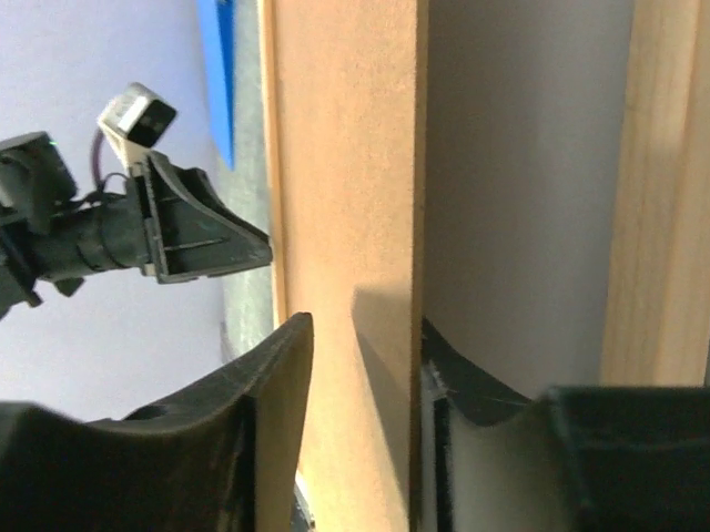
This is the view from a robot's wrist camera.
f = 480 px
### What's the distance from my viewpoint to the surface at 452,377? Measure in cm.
Looks like 9.1cm.

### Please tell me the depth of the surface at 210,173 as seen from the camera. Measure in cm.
Close to 75.9cm.

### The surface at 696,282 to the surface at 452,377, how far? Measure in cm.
The distance is about 6.5cm.

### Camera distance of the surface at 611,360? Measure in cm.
12.8cm from the camera.

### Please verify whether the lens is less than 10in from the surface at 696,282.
yes

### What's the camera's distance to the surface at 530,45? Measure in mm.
About 154mm from the camera.

